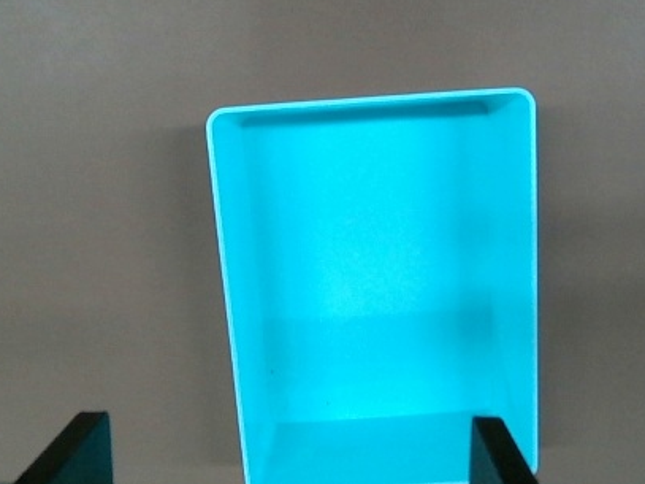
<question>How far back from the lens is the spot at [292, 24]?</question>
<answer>51.0 cm.</answer>
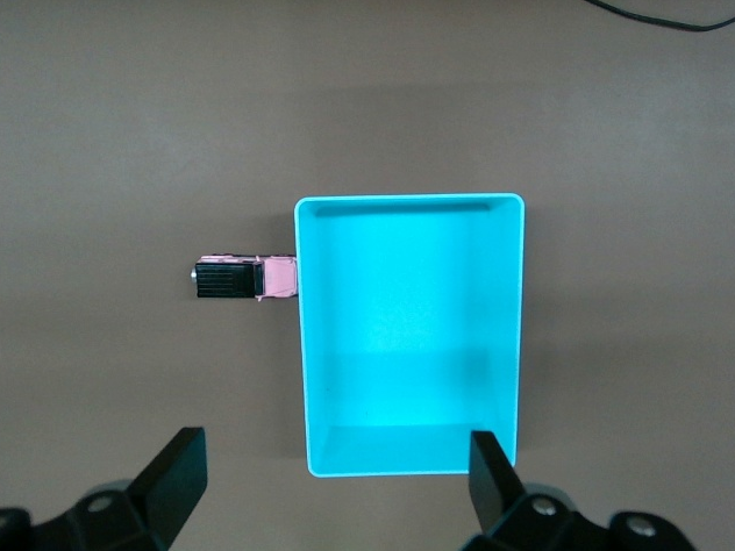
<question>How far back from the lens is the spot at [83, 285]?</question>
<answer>57.8 cm.</answer>
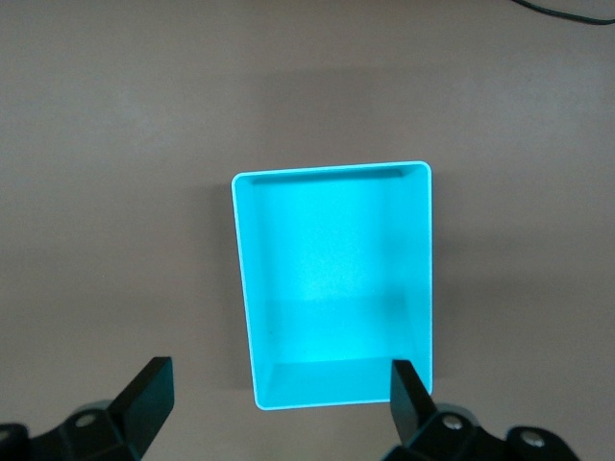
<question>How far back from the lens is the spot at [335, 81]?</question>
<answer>51.0 cm.</answer>
